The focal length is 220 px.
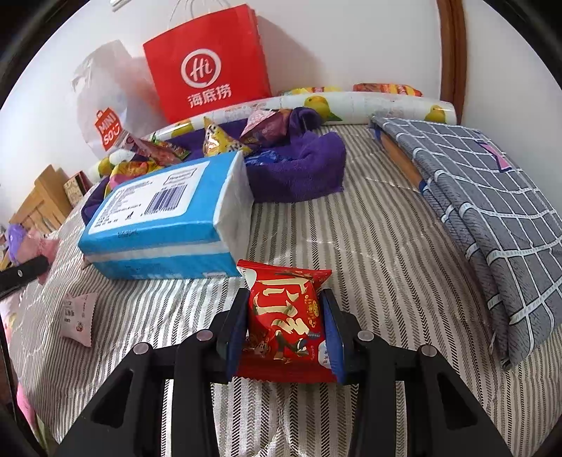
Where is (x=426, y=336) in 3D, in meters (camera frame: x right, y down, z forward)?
(0.084, 0.058, 0.099)

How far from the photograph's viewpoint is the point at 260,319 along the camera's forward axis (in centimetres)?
9.7

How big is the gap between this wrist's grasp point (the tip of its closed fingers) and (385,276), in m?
0.068

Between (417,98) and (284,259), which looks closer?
(284,259)

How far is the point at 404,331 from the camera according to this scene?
0.105 metres

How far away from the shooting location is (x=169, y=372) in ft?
0.199

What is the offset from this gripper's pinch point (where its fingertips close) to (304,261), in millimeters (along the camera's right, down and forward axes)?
(12, -21, 23)

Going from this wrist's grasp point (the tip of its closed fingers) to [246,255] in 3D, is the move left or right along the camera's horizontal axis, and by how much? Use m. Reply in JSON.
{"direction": "left", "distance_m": 0.031}

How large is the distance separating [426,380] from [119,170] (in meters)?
0.353

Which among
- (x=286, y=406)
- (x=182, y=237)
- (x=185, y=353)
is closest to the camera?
(x=185, y=353)

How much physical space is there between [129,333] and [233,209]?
12.8 centimetres

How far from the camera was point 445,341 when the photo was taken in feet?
0.305

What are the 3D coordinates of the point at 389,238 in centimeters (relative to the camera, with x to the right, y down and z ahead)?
(8.1, -0.1, 15.6)

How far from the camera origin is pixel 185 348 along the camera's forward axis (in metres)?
0.066

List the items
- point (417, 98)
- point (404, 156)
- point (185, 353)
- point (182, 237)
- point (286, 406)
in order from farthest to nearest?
point (417, 98), point (404, 156), point (182, 237), point (286, 406), point (185, 353)

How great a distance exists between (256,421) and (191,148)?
40.4 centimetres

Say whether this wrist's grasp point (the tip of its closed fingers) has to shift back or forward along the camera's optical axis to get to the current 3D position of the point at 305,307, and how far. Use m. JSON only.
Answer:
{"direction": "back", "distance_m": 0.029}

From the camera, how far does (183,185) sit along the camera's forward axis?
0.136m

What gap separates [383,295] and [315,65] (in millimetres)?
505

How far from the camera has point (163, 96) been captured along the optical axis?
0.327 meters

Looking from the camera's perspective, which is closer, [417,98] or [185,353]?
[185,353]

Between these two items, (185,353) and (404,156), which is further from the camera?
(404,156)

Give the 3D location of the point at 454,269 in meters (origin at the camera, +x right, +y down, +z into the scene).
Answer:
(0.125, 0.023, 0.124)

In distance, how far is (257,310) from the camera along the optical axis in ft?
0.326

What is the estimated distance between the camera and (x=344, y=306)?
12.4cm

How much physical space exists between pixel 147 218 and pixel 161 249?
23mm
